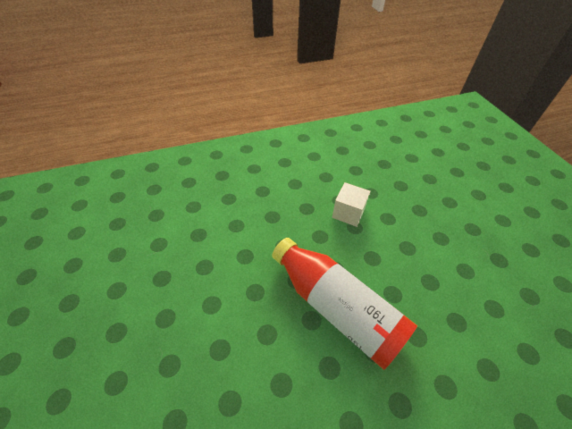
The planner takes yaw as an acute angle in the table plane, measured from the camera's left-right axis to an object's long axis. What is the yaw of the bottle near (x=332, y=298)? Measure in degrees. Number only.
44
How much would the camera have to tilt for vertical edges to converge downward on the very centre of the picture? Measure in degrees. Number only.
39
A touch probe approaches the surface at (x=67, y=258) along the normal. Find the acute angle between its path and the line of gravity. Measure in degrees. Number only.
0
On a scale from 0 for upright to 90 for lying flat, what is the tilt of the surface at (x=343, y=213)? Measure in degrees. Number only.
0
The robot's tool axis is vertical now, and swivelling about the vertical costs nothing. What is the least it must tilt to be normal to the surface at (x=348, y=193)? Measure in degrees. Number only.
0
